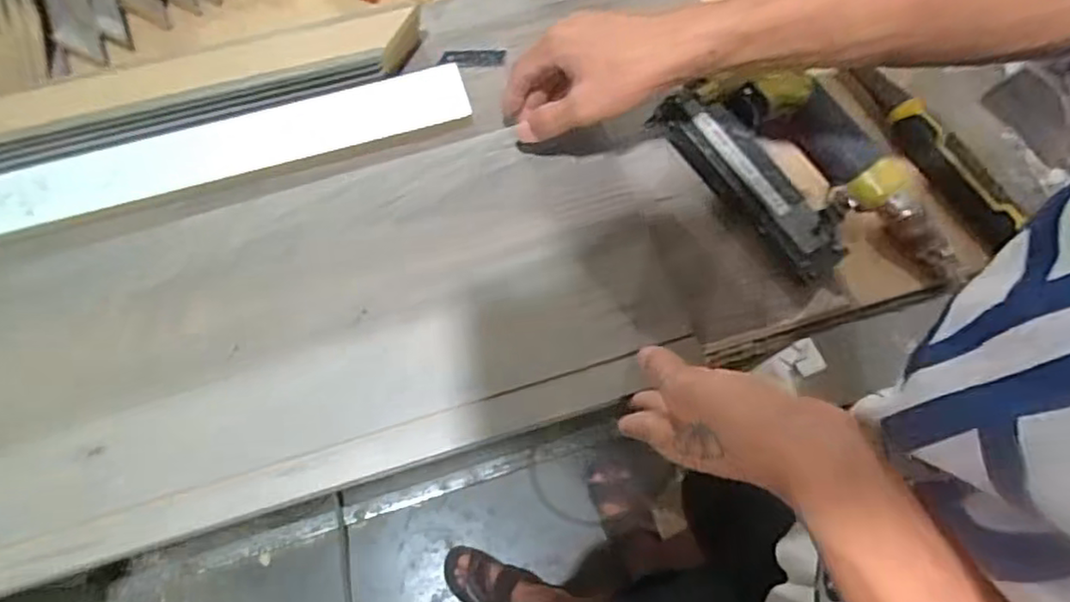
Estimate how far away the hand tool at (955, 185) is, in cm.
49.0
